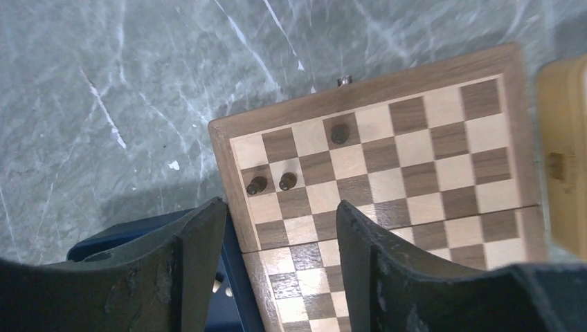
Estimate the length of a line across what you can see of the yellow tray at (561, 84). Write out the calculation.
Actual size: about 16.3 cm
Edges: (561, 60), (561, 245)
Size in the image = 245 - 60 = 185 px
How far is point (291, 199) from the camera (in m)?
0.302
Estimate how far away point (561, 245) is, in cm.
27.1
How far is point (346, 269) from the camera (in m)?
0.122
